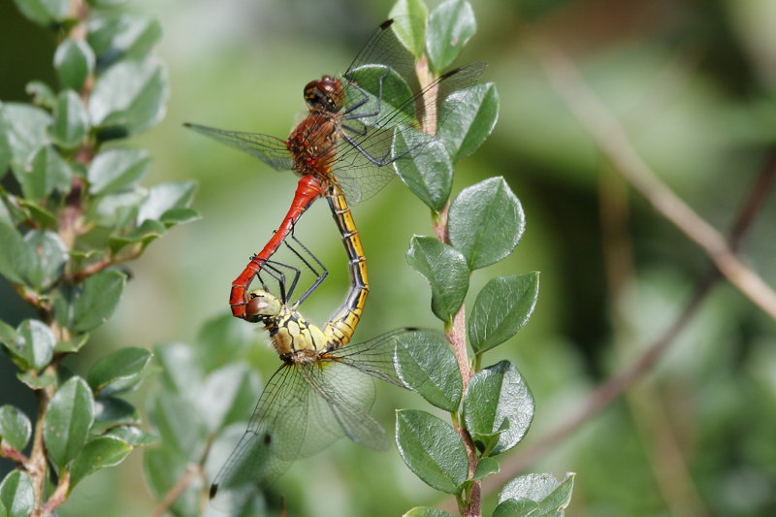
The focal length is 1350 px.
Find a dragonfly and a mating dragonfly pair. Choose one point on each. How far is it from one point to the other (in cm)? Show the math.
Dragonfly: at (317, 374), depth ≈ 22.2 cm
Mating dragonfly pair: at (338, 175), depth ≈ 22.3 cm
Difference across the image ≈ 3.3 cm
Depth difference = 22.3 - 22.2 = 0.1 cm
Straight-line distance = √(difference across the image² + depth difference²) = √(3.3² + 0.1²) = 3.3 cm
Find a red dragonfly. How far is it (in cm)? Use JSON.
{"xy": [348, 133], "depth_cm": 21.9}
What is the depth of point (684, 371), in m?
0.29
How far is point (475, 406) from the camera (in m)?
0.16
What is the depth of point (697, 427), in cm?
27.1
